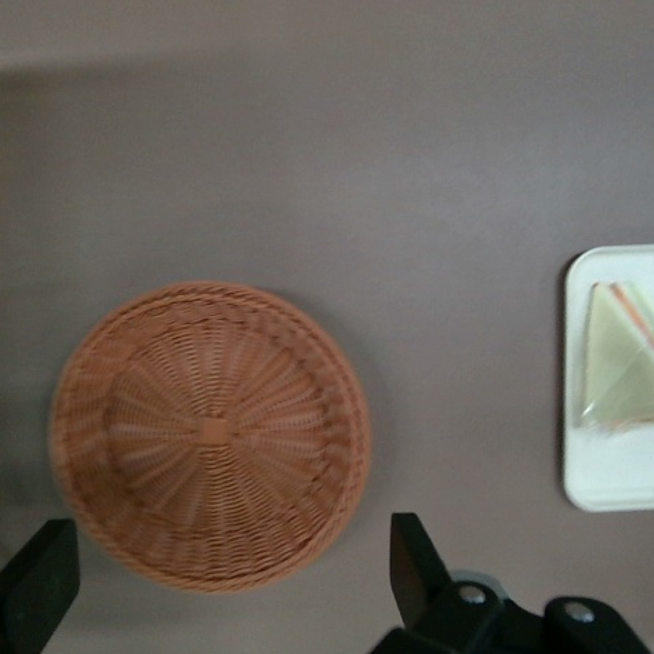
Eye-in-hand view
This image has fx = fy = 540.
Input: A hand reaching in from which edge of the photo is more likely to knock the basket at <213, 428>, right or left?
Output: Left
Input: Which way, right or left, should you tell someone standing in front of the camera and facing it to turn so the basket at <213, 428> is straight ahead?
Output: Right
